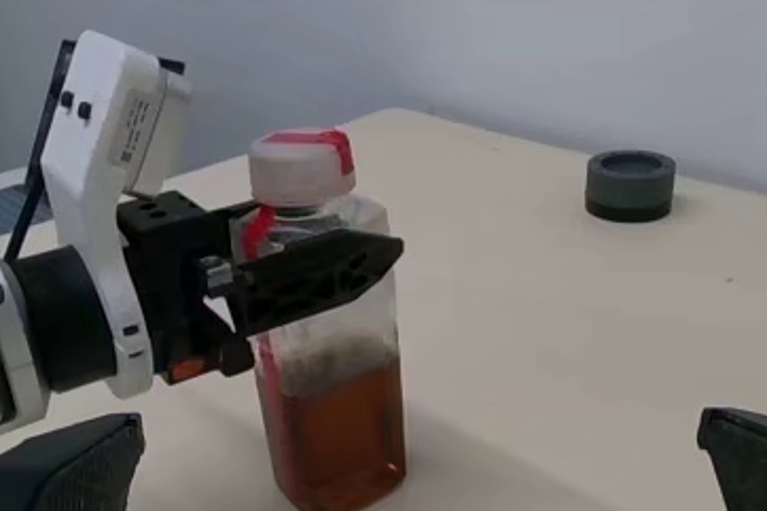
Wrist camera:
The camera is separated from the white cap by 28.3 cm.
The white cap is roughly 3.5 cm across.
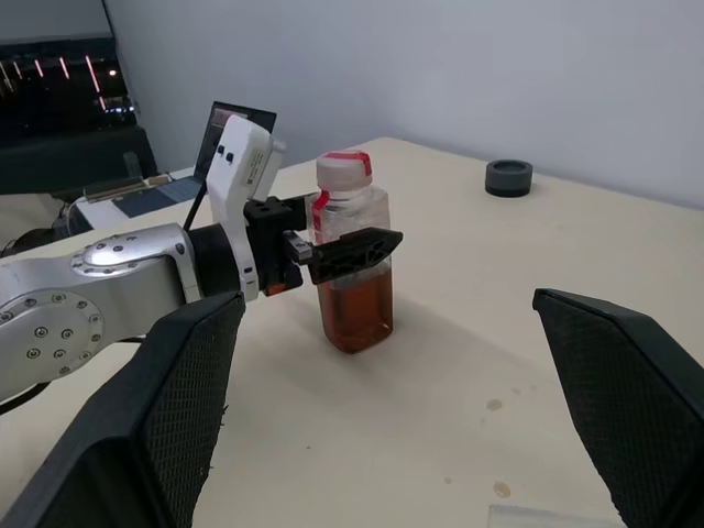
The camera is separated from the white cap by 28.1 cm.
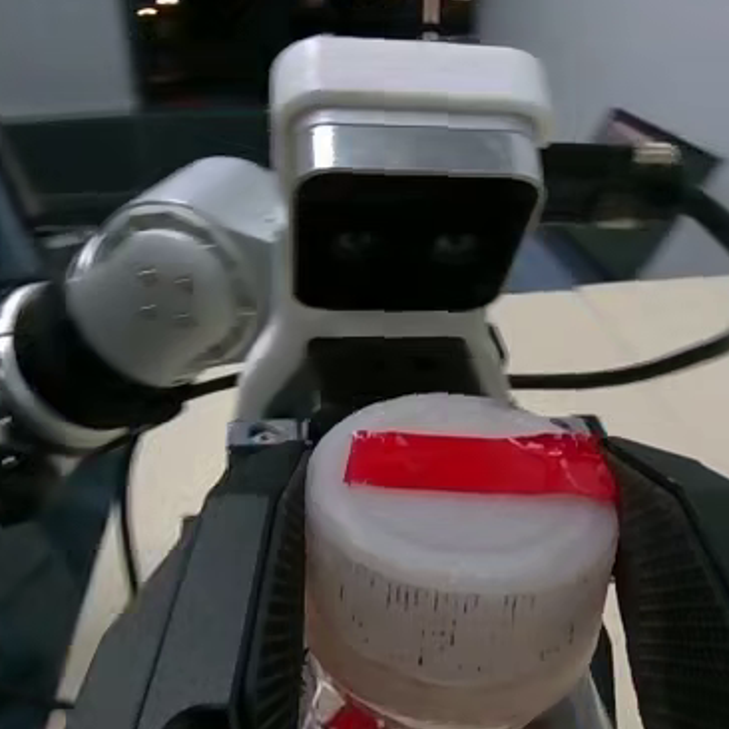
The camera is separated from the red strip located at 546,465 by 9.3 cm.
